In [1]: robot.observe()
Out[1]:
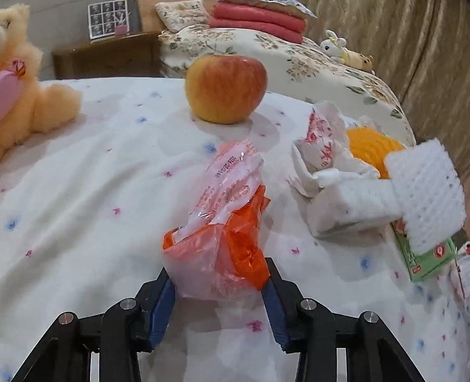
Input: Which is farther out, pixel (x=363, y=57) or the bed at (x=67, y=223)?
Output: Pixel (x=363, y=57) is more distant.
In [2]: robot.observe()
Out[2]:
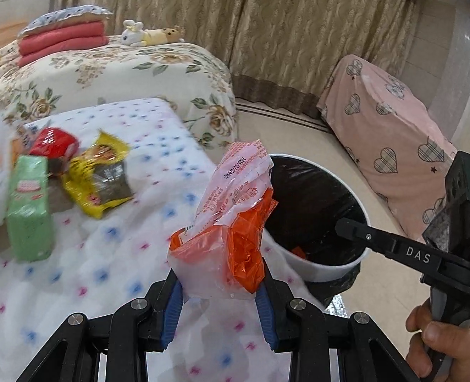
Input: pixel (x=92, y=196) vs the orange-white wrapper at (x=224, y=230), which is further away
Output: Pixel (x=92, y=196) is the more distant one.
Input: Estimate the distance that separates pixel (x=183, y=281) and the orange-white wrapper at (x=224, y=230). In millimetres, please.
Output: I'd say 31 mm.
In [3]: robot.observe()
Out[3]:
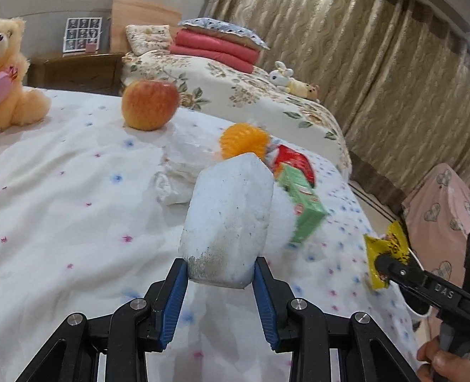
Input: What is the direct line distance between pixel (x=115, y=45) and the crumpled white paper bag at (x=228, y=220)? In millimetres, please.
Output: About 1602 mm, straight-line.
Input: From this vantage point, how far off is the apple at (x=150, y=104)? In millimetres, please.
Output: It's about 288 mm away.
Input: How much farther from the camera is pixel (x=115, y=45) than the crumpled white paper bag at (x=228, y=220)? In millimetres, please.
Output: Roughly 959 mm.
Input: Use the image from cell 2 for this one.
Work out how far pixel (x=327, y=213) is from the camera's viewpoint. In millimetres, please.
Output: Estimated at 342 mm.
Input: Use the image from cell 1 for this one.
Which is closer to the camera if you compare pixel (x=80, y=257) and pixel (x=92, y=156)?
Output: Pixel (x=80, y=257) is in front.
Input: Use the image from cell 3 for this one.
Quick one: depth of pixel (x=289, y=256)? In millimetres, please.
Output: It's 217 mm away.
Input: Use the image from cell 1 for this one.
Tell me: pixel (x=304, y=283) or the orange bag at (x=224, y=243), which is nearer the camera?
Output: The closer one is the orange bag at (x=224, y=243).
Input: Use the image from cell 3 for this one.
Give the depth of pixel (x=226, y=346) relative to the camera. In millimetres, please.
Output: About 121 mm.
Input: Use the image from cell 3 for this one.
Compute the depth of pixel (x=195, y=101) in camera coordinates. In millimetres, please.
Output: Pixel (x=195, y=101) sits about 1073 mm away.
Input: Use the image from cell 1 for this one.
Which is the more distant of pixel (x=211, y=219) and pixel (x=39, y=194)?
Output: I think pixel (x=39, y=194).
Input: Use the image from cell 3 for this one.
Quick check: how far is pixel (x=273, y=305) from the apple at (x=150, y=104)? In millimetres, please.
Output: Roughly 307 mm.
